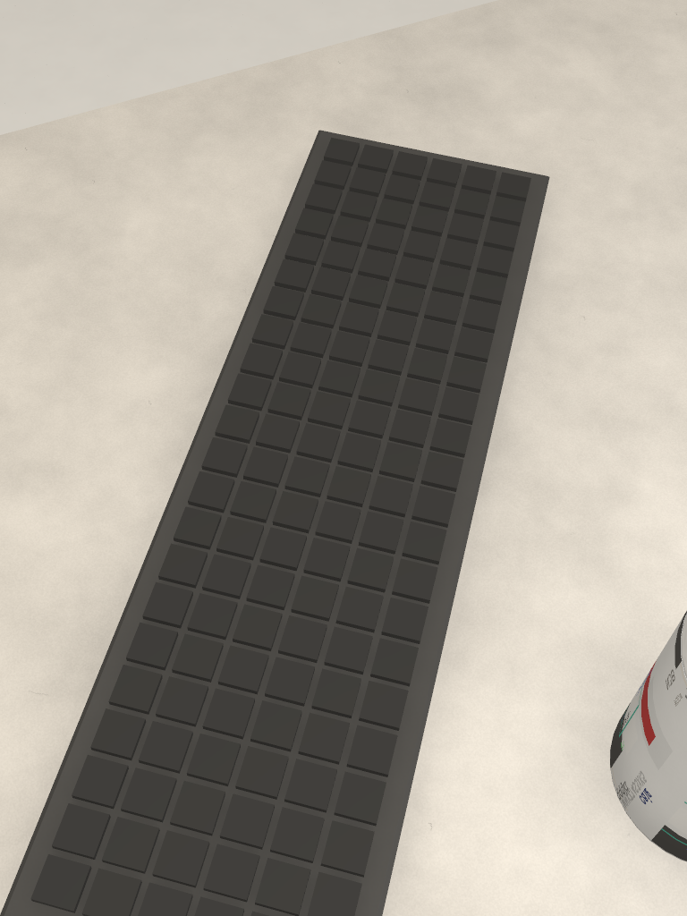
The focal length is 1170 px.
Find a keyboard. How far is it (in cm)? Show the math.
Location: (301, 562)
Endpoints: (160, 520), (456, 587)
Size in the image = √((456 − 160)² + (587 − 520)²) = 303 px
True size ≈ 12.9 cm
Depth = focal length × true size / size in the image = 1170 × 12.9 / 303 = 49.8 cm
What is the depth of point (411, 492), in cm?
51.1
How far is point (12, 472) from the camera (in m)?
0.529
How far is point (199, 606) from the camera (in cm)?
47.6
